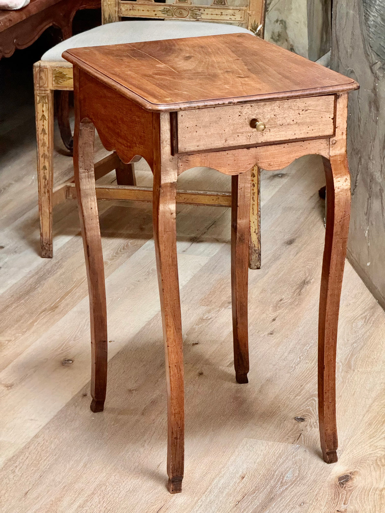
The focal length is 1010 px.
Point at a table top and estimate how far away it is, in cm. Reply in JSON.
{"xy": [206, 71], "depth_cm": 166.2}
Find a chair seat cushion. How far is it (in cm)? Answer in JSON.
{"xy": [138, 34], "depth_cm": 247.1}
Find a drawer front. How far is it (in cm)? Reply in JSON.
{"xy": [265, 113], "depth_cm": 156.1}
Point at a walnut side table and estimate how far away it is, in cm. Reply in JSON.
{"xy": [226, 138], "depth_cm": 155.7}
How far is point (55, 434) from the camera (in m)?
1.91
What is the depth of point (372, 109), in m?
2.36
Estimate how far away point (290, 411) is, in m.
1.97
